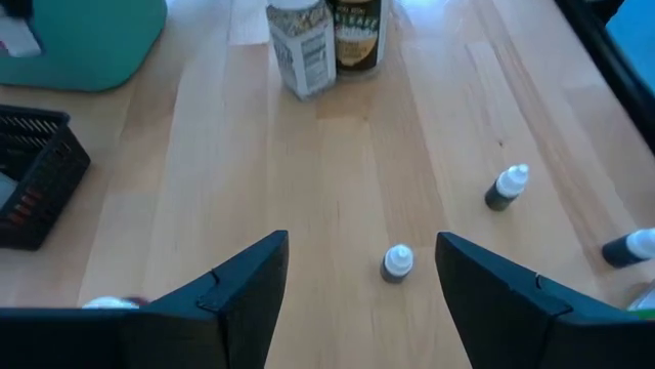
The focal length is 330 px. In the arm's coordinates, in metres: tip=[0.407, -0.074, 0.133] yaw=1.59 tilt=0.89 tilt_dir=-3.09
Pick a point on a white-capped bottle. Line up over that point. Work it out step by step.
White-capped bottle: pixel (398, 262)
Going straight down, the gripper lands at: (353, 318)
Offset right in the image ≈ 0.029 m
Offset up in the image ≈ 0.026 m
Image right, in the arm's axes = (cos(yaw), sin(yaw)) = (cos(1.59), sin(1.59)) = (-0.019, 1.000)
Image up, in the arm's axes = (-sin(yaw), cos(yaw)) = (-1.000, -0.019)
Move = offset right × image right + offset up × image up = 0.029 × (-0.019, 1.000) + 0.026 × (-1.000, -0.019) = (-0.027, 0.029) m
Goal = tip + move = (0.407, -0.074) + (-0.027, 0.029) = (0.380, -0.045) m
Distance to move = √((-0.027)² + 0.029²) = 0.040 m
Lined up before moving (within 0.02 m)? 0.040 ≥ 0.02, so no
